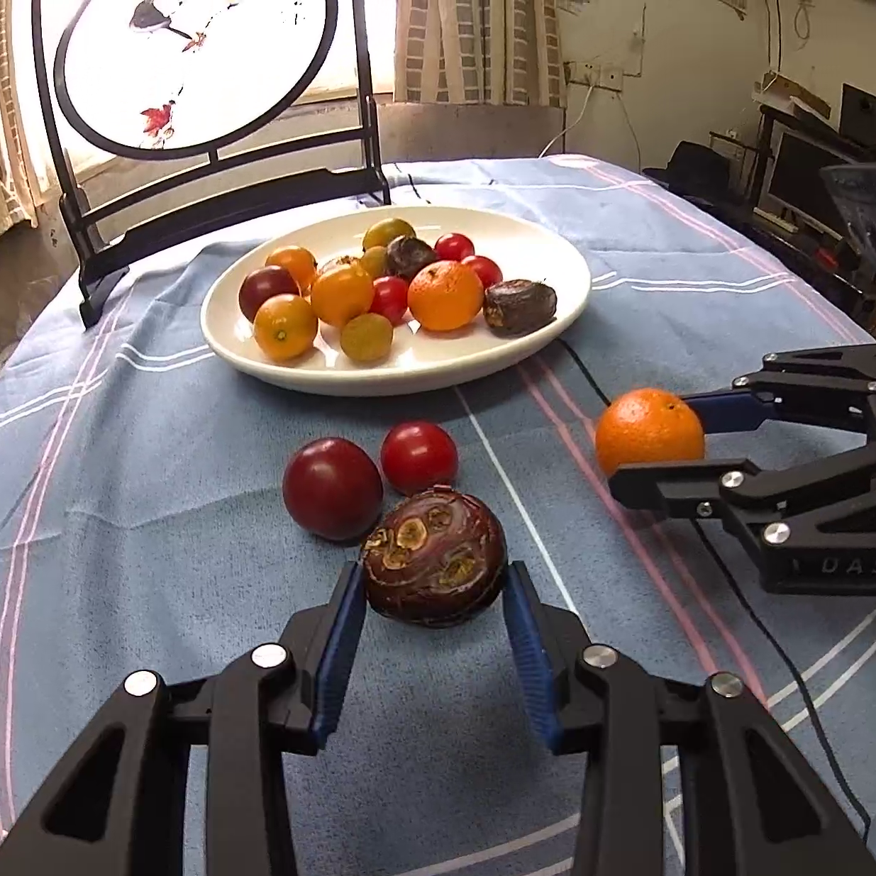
The displacement taking the white plate at [417, 372] to the dark brown fruit at [433, 562], expressed in the camera's left/right, up/down and forward/back, is 0.7 cm right, 6.4 cm down and 7.3 cm back.
Relative to the dark brown fruit at [433, 562], the red tomato at [417, 452] in camera depth is farther.
